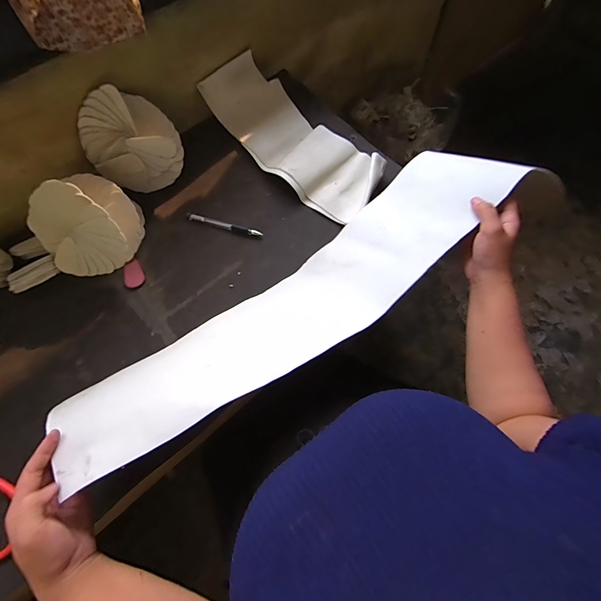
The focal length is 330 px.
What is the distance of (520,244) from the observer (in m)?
1.021

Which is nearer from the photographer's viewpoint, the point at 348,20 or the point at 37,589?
the point at 37,589

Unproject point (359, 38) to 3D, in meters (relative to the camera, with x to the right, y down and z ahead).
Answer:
(0.137, -0.606, 0.769)

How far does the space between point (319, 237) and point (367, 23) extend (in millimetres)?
582

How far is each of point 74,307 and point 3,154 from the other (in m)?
0.230

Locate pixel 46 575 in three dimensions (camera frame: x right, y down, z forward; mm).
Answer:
(-229, 249, 301)

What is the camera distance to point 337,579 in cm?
21.1

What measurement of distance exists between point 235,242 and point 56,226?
0.253 metres

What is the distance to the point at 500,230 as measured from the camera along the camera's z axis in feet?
1.317

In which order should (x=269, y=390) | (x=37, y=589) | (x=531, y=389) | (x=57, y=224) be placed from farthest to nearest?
(x=269, y=390), (x=57, y=224), (x=531, y=389), (x=37, y=589)

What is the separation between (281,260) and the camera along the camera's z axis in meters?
0.524

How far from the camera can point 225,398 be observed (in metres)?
0.378

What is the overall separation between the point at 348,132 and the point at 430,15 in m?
0.553

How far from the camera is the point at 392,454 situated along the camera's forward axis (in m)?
0.265

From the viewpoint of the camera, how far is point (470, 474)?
234 millimetres

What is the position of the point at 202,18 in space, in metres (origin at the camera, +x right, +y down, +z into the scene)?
(-0.153, -0.442, 0.521)

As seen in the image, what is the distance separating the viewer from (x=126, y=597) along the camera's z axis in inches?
12.68

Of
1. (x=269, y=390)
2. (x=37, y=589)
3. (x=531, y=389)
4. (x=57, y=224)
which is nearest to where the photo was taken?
(x=37, y=589)

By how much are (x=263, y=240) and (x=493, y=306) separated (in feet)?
1.118

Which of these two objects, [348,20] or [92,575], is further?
[348,20]

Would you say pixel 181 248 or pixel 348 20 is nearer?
pixel 181 248

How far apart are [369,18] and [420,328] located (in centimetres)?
75.9

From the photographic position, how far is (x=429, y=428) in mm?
278
